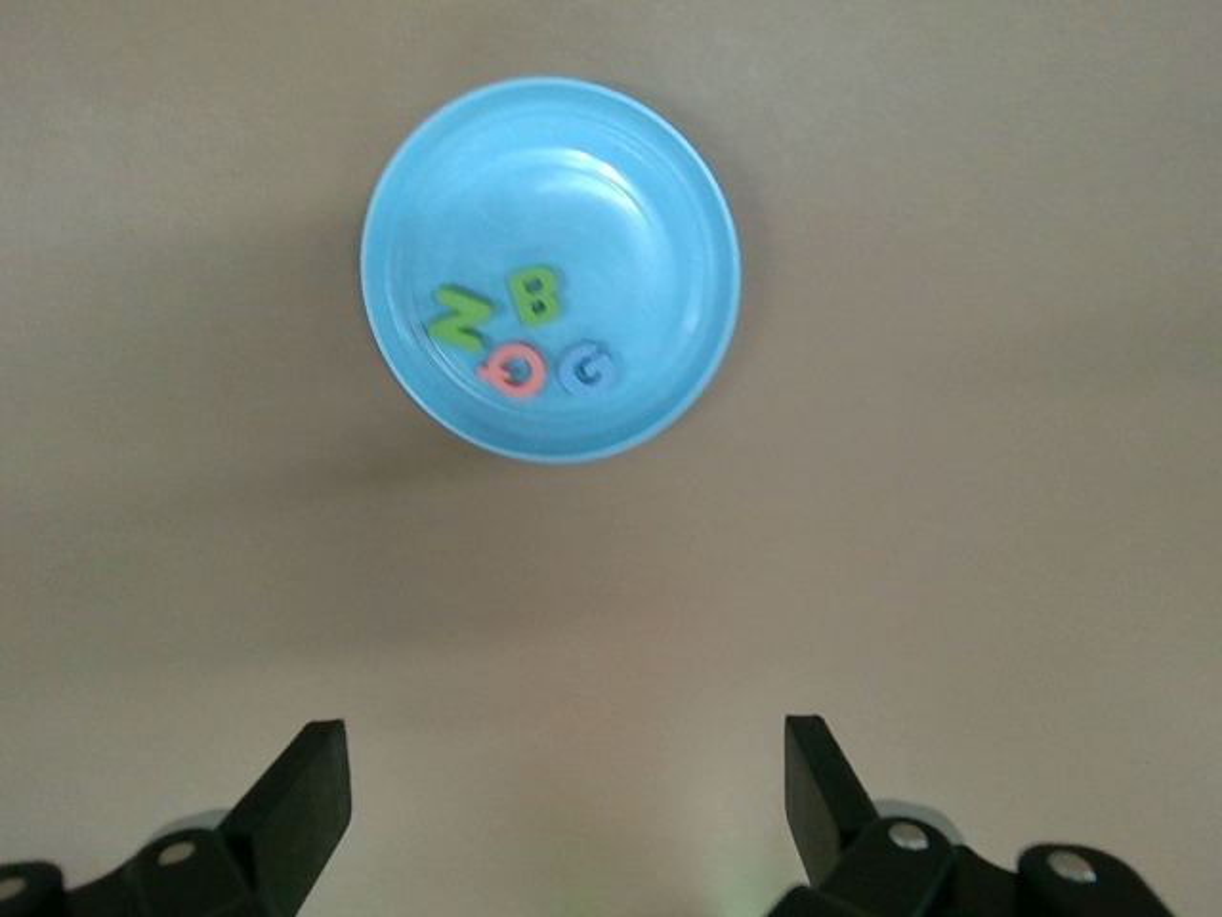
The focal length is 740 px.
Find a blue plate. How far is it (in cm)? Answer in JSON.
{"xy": [548, 249], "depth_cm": 40.2}
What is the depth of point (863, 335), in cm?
42.0
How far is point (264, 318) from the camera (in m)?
0.419
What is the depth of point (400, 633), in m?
0.499
